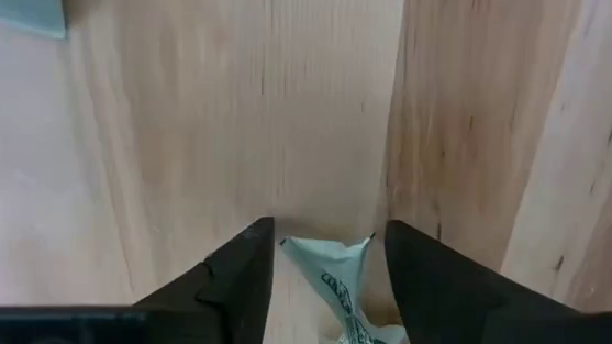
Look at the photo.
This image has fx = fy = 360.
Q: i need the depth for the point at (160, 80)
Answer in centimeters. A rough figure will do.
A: About 10 centimeters.
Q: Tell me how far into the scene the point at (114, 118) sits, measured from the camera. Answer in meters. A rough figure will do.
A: About 0.10 meters.
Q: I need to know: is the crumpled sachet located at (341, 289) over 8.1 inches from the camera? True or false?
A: False.
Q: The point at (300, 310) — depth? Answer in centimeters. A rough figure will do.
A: About 12 centimeters.
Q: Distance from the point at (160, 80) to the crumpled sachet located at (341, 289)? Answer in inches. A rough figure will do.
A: About 3 inches.
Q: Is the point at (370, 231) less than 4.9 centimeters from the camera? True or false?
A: False.
